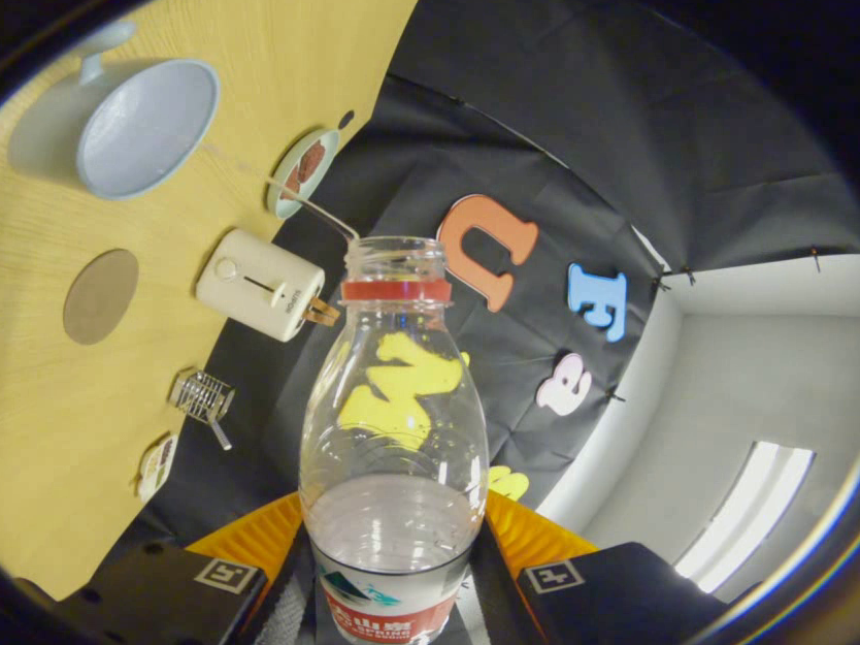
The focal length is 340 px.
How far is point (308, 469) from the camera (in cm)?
9.4
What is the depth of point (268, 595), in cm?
6.0
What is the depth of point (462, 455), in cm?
9.1
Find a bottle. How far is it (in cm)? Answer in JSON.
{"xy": [395, 446], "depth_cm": 8.7}
